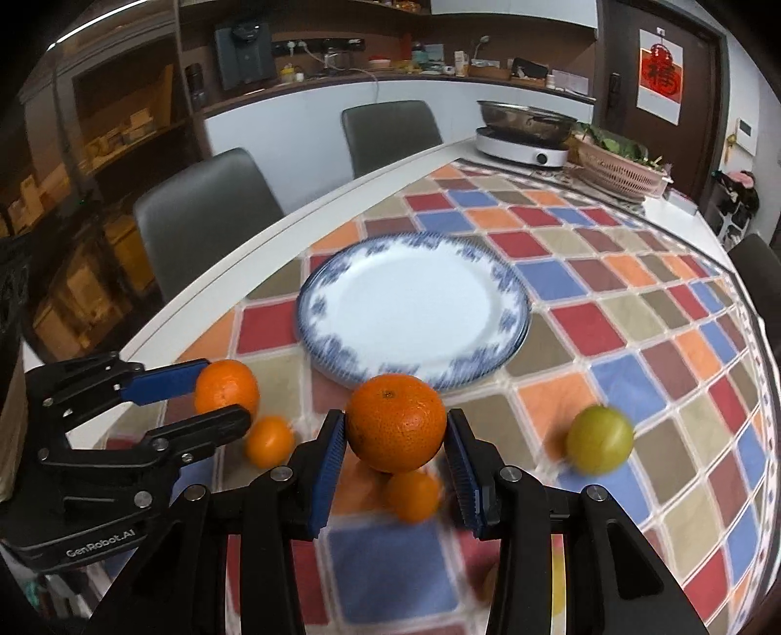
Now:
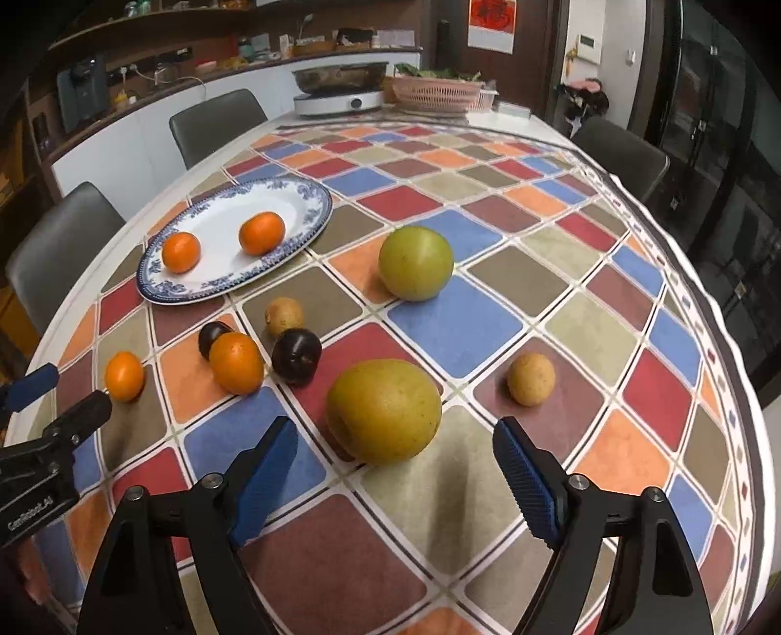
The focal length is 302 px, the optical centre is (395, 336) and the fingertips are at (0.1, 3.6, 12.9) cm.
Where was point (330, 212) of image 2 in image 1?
[528, 326]
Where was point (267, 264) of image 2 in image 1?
[459, 375]
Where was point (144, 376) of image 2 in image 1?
[290, 444]
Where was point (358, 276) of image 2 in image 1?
[542, 422]
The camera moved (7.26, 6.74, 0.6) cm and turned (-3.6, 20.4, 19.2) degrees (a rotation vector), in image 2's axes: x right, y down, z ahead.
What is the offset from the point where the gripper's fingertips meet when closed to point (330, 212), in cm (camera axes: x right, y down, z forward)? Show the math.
Same point in image 1: (528, 326)
Lens distortion: too large to triangulate
Depth by eye ≈ 25.5 cm
Right of the camera ≈ -5.9 cm
Down from the camera ≈ -11.3 cm
Offset = (right, down, depth) - fingertips = (-5.9, -11.3, 25.5) - (0.1, 3.6, 12.9) = (-6.0, -14.9, 12.6) cm
Between the fingers? no
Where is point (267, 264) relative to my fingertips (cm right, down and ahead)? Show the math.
Same point in image 1: (459, 375)
Lens distortion: too large to triangulate
Depth by eye ≈ 21.2 cm
Right of the camera ≈ -9.8 cm
Down from the camera ≈ -5.6 cm
Offset = (right, down, depth) - fingertips = (-9.8, -5.6, 21.2) - (0.1, 3.6, 12.9) = (-9.9, -9.2, 8.3) cm
Between the fingers? no
